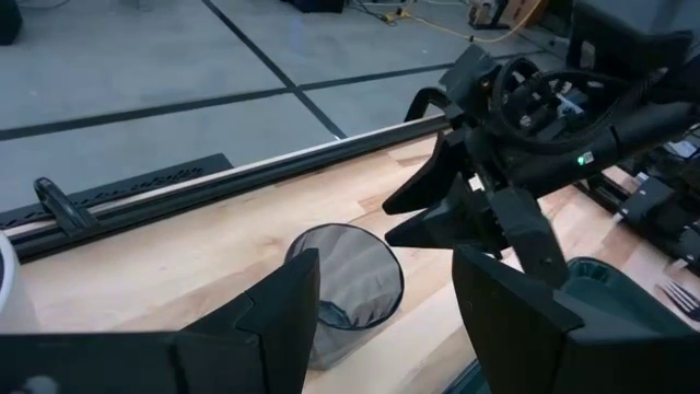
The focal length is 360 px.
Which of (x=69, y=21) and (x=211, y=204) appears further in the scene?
(x=69, y=21)

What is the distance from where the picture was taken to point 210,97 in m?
2.048

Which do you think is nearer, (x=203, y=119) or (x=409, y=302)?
(x=409, y=302)

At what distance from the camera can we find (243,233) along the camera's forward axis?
0.399m

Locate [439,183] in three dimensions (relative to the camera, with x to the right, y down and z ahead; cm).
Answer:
(7.0, -1.4, 28.9)

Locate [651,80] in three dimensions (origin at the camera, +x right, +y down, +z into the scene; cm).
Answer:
(14.9, -6.0, 17.5)

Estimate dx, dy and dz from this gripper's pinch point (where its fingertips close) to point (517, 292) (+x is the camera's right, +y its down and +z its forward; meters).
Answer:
(0.024, 0.000, -0.037)

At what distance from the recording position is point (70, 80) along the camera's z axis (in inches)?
71.65

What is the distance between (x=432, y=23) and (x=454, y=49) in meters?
0.679

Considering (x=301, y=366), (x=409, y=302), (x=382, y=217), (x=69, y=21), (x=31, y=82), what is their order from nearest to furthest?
(x=301, y=366), (x=409, y=302), (x=382, y=217), (x=31, y=82), (x=69, y=21)

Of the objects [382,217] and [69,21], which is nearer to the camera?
[382,217]

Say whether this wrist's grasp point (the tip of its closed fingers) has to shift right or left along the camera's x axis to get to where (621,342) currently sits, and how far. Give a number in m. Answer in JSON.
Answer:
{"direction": "right", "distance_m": 0.026}

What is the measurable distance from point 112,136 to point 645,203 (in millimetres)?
1952

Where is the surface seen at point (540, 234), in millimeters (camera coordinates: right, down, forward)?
(91, 16, 172)

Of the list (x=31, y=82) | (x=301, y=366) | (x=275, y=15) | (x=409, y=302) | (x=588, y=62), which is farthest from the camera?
(x=275, y=15)

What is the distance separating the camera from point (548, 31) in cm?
461.4

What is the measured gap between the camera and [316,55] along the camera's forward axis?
2.810m

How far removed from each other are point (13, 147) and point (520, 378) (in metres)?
2.000

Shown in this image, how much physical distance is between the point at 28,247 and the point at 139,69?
84.60 inches

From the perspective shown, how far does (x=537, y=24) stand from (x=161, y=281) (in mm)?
5563

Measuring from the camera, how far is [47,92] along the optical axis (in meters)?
1.717

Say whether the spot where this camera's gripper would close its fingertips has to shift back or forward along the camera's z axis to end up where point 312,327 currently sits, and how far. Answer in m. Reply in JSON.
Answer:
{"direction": "back", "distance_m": 0.018}

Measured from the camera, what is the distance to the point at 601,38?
7.00 inches

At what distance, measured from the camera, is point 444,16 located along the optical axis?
175.31 inches

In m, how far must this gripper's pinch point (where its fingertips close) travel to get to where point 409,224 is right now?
0.147

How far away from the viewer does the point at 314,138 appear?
80.12 inches

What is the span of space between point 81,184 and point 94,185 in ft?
0.150
